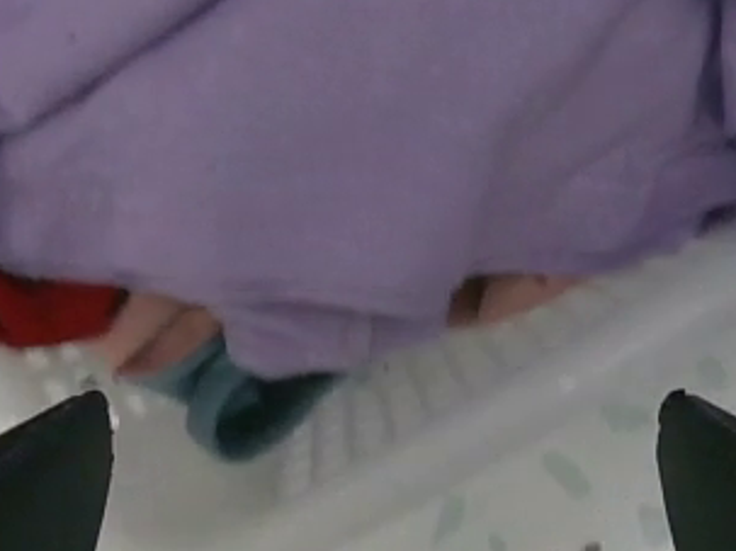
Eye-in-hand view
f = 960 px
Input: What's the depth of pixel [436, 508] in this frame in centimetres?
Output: 31.5 centimeters
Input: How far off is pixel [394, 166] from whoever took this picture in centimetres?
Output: 21.3 centimeters
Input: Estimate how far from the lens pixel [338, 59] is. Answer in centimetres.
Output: 20.8 centimeters
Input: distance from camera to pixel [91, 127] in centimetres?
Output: 22.0 centimeters
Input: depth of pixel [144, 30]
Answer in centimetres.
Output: 21.0 centimeters
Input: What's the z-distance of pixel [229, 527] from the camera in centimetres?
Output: 22.2 centimeters
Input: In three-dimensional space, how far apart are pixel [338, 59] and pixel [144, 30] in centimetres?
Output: 4.3 centimeters
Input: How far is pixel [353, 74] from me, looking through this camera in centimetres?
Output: 20.8 centimeters
